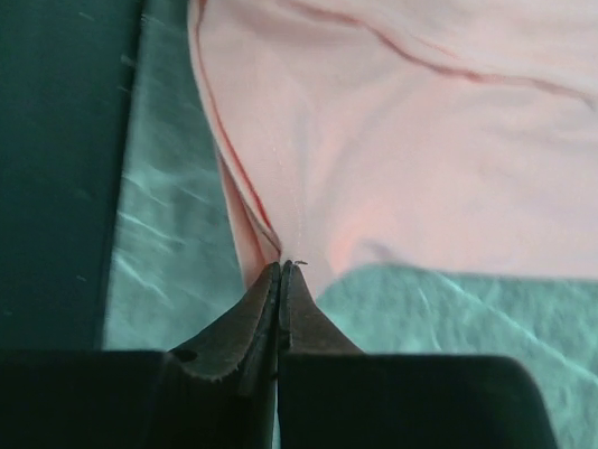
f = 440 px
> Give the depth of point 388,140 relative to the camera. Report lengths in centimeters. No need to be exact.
23 centimeters
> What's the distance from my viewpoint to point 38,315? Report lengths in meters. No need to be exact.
0.21 meters
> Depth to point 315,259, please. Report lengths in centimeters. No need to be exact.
23 centimeters
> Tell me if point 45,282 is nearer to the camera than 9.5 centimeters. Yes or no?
No
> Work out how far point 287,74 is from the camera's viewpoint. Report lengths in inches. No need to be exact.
8 inches
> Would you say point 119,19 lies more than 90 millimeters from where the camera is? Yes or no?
Yes
